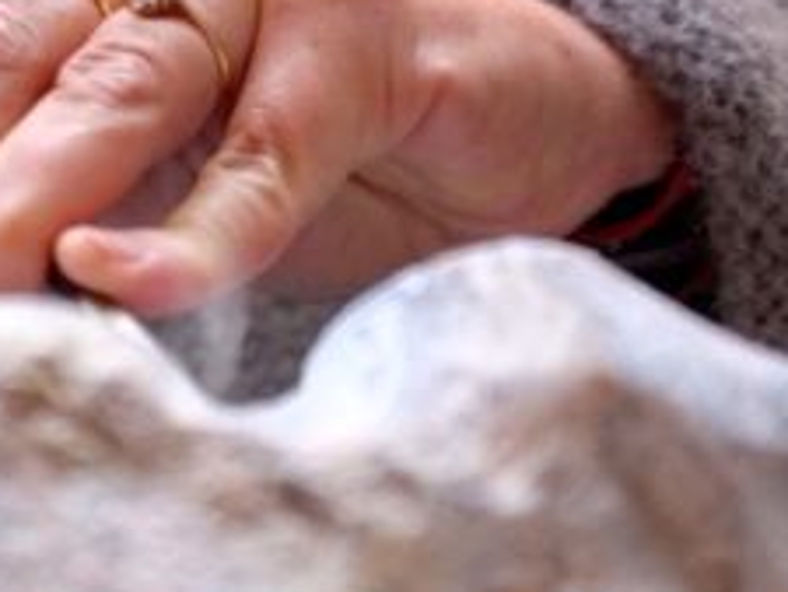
[request] Now find how far the silver ring located at column 176, row 5 is from the dark bracelet located at column 660, row 236. I need it in cm.
[reply] 11
